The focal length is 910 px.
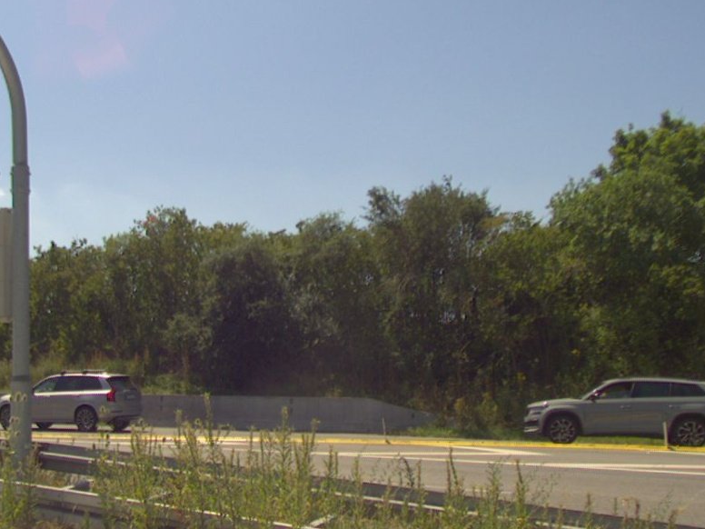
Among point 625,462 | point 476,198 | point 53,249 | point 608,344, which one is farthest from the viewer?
point 53,249

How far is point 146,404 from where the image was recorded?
2533cm

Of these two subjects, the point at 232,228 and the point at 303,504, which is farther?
the point at 232,228

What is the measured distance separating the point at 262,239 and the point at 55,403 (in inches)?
367

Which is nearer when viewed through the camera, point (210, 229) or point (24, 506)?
point (24, 506)

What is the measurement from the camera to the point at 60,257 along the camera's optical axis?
36011 mm

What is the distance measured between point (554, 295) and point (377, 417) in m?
6.73

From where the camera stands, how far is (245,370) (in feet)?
101

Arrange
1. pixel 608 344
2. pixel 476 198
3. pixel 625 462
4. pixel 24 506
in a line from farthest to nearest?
pixel 476 198 > pixel 608 344 > pixel 625 462 > pixel 24 506

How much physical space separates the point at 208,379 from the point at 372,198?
8.07m

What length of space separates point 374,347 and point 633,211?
29.2 ft

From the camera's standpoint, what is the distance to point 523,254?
31.4m

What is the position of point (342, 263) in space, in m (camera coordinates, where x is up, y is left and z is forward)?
(0.04, 0.46, 32.79)

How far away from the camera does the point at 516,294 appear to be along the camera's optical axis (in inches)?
1177

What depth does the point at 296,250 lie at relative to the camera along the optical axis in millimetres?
32766

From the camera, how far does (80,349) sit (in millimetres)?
33988

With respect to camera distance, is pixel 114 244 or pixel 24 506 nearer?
pixel 24 506

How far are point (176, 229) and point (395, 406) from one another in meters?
10.3

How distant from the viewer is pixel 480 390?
29.7 meters

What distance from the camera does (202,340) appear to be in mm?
30473

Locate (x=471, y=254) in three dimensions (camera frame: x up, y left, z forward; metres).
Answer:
(0.25, -3.63, 29.92)

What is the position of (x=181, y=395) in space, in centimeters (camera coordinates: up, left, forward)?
(-434, 588, 3053)

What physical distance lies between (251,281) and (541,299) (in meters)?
9.50
